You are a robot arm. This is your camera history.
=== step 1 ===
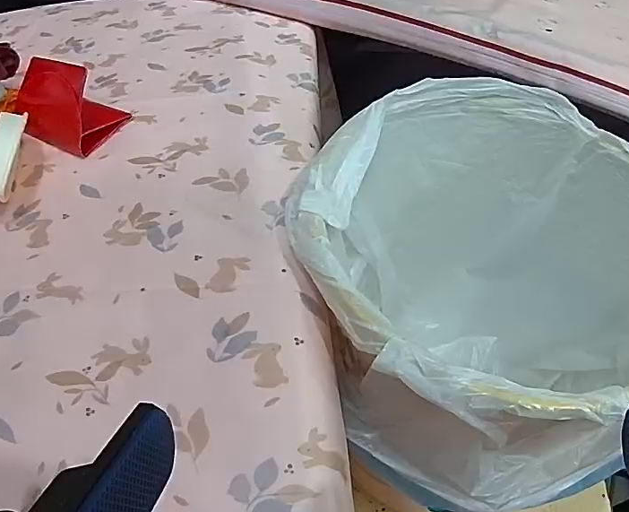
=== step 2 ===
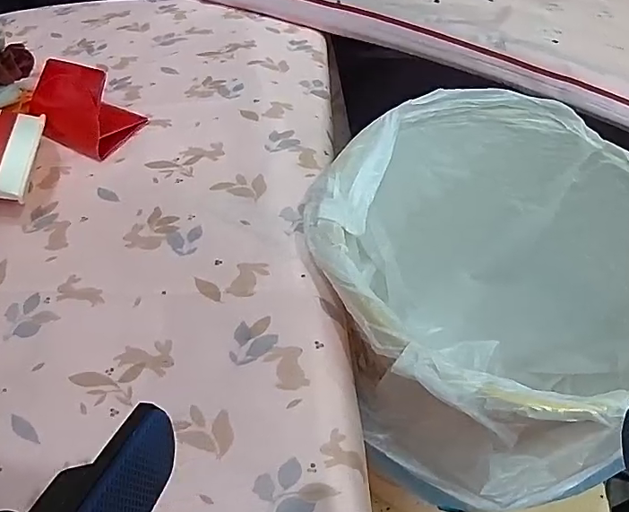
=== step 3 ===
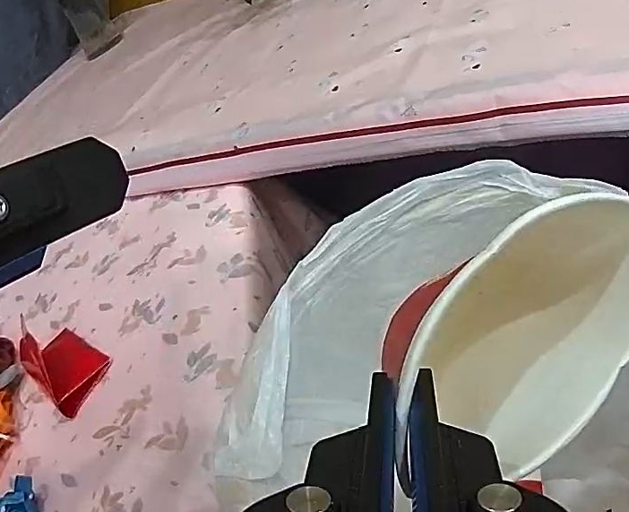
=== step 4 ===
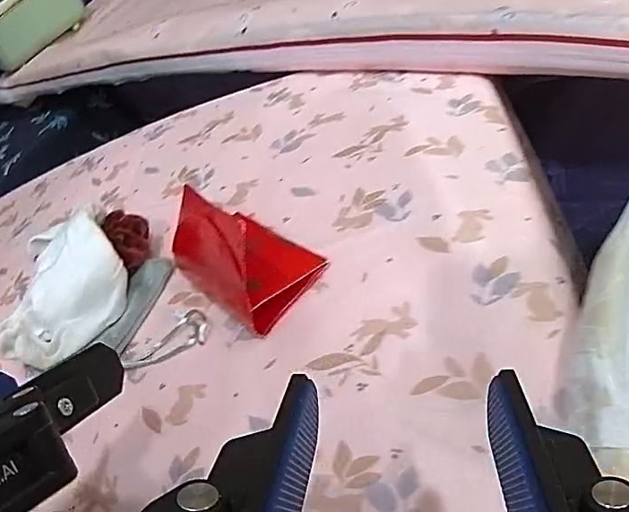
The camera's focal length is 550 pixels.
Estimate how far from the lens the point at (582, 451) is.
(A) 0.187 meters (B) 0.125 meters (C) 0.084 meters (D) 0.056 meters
C
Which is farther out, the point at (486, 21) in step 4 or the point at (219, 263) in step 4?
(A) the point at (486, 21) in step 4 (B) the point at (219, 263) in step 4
A
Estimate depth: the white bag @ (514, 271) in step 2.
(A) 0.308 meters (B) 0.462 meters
B
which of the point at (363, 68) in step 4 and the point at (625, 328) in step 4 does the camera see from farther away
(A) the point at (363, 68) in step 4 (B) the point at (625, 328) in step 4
A
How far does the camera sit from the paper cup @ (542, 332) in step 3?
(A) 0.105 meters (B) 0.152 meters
B
